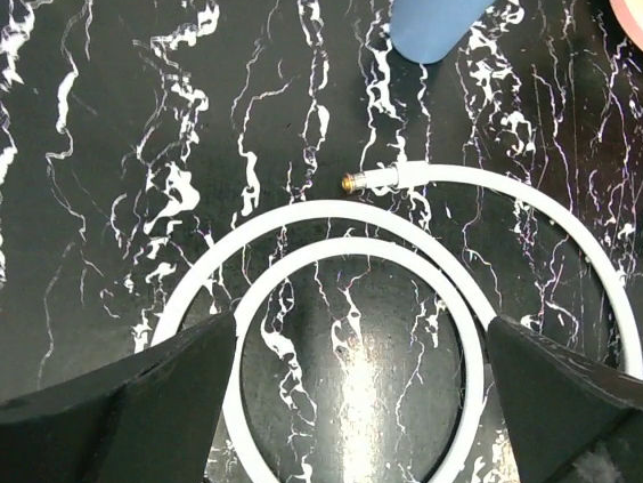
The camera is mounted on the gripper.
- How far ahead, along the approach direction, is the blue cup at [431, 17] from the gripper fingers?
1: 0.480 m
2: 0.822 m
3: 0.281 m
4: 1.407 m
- 3
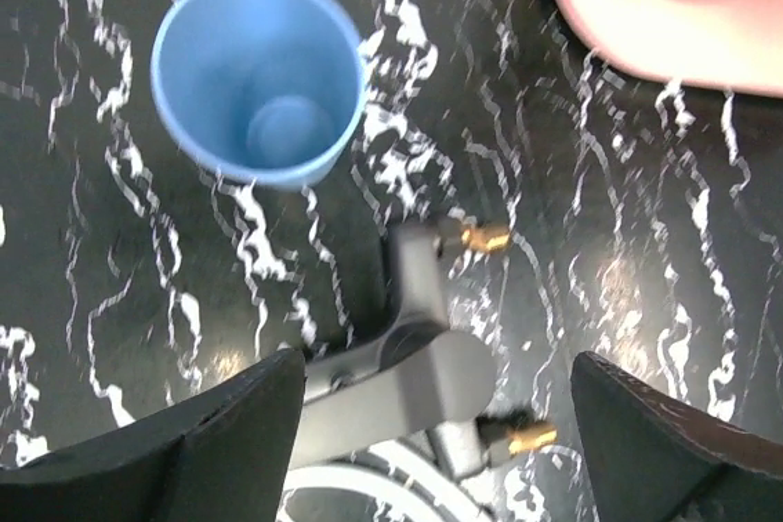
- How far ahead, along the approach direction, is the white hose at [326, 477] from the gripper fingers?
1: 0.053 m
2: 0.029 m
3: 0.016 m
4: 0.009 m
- 1
